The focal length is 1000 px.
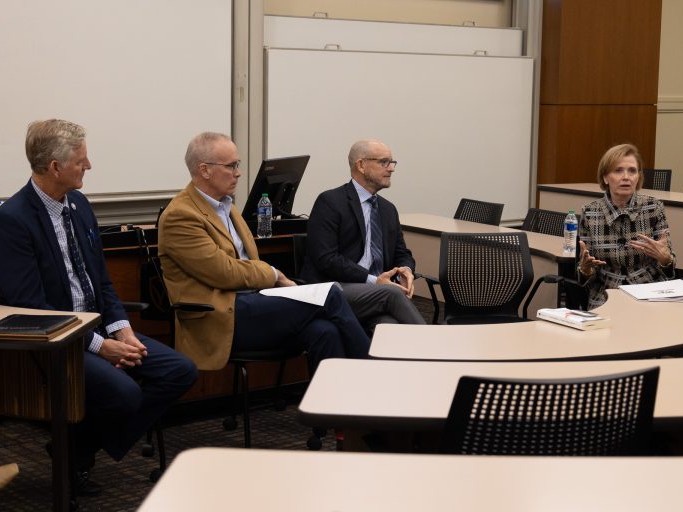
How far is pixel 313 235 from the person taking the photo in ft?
15.6

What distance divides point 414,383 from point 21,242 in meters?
1.62

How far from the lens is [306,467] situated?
6.63ft

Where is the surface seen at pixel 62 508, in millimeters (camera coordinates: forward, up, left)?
(3292, -828, 914)

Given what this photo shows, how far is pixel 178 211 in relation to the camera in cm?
417

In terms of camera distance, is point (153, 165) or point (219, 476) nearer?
point (219, 476)

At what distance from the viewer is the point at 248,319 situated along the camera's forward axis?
4.17m

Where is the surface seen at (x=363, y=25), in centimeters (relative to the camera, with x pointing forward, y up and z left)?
(821, 188, -18)

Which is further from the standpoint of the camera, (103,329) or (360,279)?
(360,279)

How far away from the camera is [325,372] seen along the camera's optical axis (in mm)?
2844

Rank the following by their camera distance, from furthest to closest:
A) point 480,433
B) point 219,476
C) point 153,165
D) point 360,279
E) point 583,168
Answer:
point 583,168, point 153,165, point 360,279, point 480,433, point 219,476

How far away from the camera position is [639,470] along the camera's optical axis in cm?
203

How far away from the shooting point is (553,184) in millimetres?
8755

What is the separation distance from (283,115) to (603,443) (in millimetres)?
5555

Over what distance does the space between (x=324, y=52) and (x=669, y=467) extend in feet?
20.3

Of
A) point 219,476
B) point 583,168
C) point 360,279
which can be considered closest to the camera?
point 219,476

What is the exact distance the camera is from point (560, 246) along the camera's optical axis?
5342mm

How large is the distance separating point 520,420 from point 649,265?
269cm

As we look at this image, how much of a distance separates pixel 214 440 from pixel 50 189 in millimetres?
1352

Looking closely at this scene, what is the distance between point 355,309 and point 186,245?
913 millimetres

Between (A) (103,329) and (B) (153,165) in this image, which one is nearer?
(A) (103,329)

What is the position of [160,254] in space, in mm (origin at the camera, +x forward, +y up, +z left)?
(4239, 6, 764)

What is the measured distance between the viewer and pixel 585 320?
3.60 m
